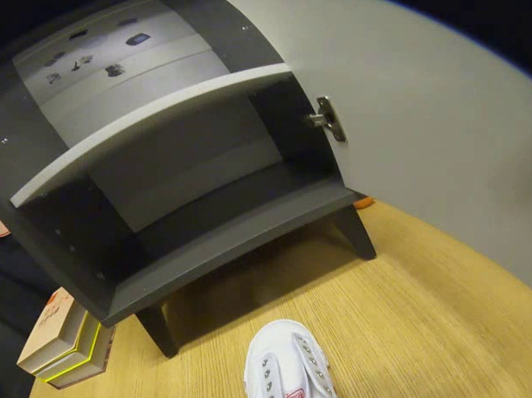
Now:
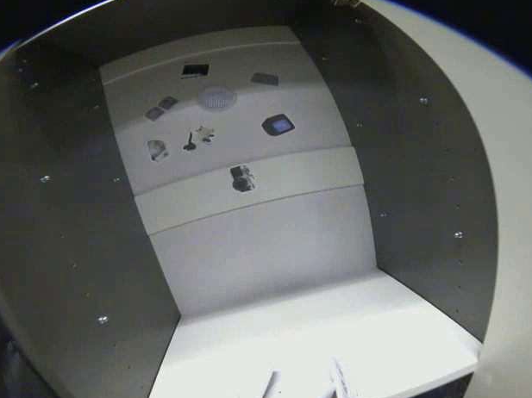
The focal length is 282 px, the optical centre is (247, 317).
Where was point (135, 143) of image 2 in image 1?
[39, 82]
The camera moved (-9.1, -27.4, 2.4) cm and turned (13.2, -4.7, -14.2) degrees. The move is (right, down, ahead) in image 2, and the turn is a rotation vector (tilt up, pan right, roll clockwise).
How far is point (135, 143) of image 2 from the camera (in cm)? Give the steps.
In image 1: (39, 82)
Lens distortion: too large to triangulate
Depth ~ 33.7 cm
